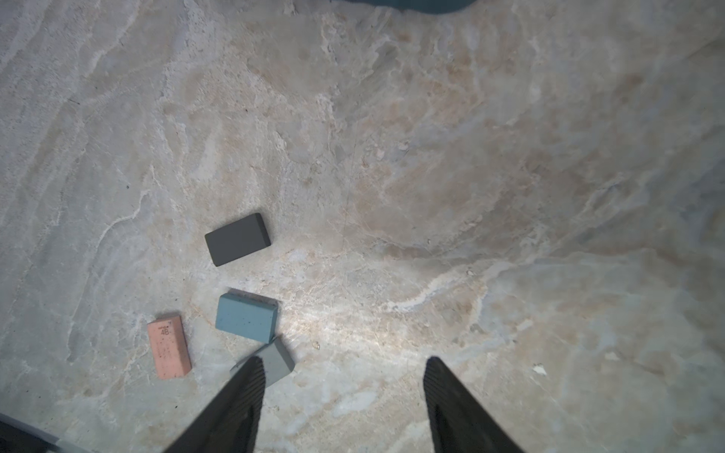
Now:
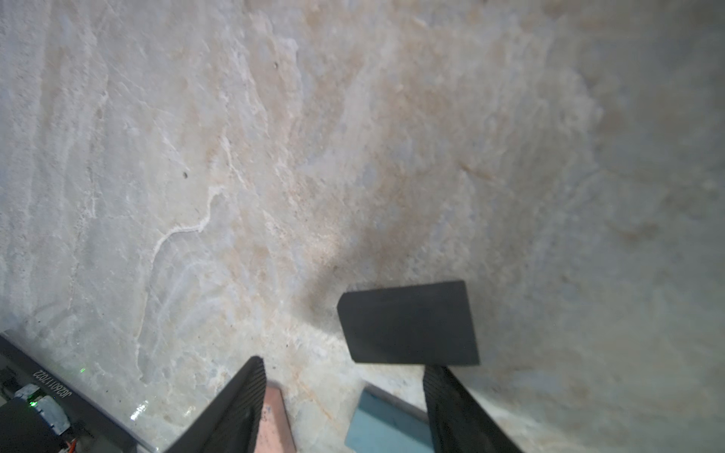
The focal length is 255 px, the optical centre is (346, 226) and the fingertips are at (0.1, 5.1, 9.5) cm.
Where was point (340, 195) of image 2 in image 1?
[206, 184]
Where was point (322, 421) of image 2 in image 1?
[206, 330]
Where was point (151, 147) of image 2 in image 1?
[109, 174]
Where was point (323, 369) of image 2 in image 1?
[205, 288]
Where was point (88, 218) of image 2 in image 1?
[52, 227]
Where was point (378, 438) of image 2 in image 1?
[232, 312]
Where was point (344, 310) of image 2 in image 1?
[209, 238]
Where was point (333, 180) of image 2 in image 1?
[203, 178]
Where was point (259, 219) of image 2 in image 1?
[168, 203]
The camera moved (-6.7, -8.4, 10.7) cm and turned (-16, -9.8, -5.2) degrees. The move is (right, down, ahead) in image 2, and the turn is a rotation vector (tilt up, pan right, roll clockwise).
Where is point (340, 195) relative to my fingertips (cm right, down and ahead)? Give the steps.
Same point in image 1: (206, 184)
Lens distortion: small
Corrected for the turn = (206, 184) rotated by (16, 9.8, 5.2) degrees = (256, 100)
Parallax in y = 100 - 195 = -95 px
Pixels from centre = 100 - 226 = -126 px
Depth = (focal length * move down - pixels from centre * move ahead) / parallax = (255 * (-8.4) - (-126) * 10.7) / (-95) = (-2142 - (-1348.2)) / (-95) = -793.8 / (-95) = 8.4 cm
Right of the camera = (x - centre x) * depth / focal length = (340 - 346) * 8.4 / 255 = -0.2 cm
Down from the camera = (y - centre y) * depth / focal length = (195 - 226) * 8.4 / 255 = -1.0 cm
Offset = (right, down, depth) - fingertips = (-0.2, -1.0, 8.4) - (0.1, 5.1, 9.5) = (-0.3, -6.1, -1.1) cm
Between the fingers? no
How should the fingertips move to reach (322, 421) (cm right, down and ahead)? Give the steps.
Same point in image 1: (206, 330)
Lens distortion: small
Corrected for the turn = (206, 330) rotated by (16, 9.8, 5.2) degrees = (260, 240)
Parallax in y = 240 - 421 = -181 px
Pixels from centre = 240 - 226 = 14 px
Depth = (focal length * move down - pixels from centre * move ahead) / parallax = (255 * (-8.4) - 14 * 10.7) / (-181) = (-2142 - 149.8) / (-181) = -2291.8 / (-181) = 12.7 cm
Right of the camera ≈ -1.2 cm
Down from the camera ≈ 9.1 cm
Offset = (right, down, depth) - fingertips = (-1.2, 9.1, 12.7) - (0.1, 5.1, 9.5) = (-1.3, 4.0, 3.2) cm
Between the fingers? no
